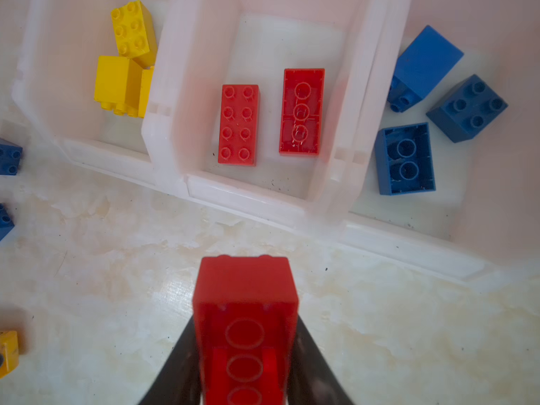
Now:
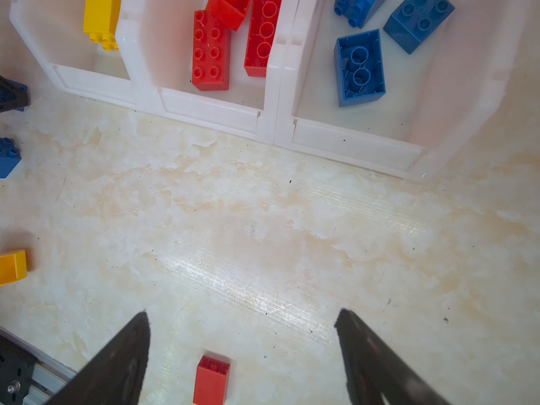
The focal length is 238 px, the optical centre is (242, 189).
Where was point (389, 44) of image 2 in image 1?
[435, 133]
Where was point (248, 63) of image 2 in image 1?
[283, 148]
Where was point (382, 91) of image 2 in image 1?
[432, 188]
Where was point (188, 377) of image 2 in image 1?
out of view
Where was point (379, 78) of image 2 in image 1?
[428, 174]
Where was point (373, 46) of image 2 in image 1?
[421, 139]
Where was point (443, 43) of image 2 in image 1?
[494, 137]
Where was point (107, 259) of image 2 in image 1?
[115, 344]
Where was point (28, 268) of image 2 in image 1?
[20, 351]
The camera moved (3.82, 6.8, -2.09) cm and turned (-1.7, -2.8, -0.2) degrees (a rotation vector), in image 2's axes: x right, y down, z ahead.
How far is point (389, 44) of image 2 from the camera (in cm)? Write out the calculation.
In image 1: (435, 133)
Lens distortion: small, but non-square pixels can throw off triangulation
Depth ≈ 20.7 cm
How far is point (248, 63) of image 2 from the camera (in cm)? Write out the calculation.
In image 1: (283, 148)
Lens distortion: small, but non-square pixels can throw off triangulation
Depth ≈ 21.2 cm
